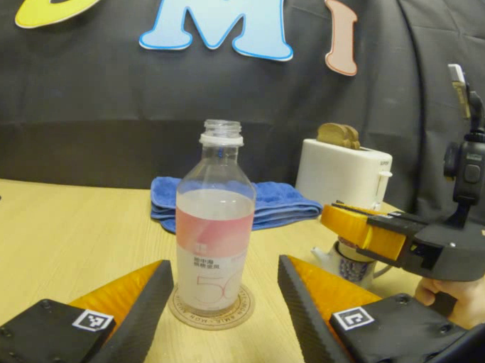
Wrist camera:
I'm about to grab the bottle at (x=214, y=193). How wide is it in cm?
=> 5.4cm
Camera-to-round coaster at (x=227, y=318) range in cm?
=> 17.8cm
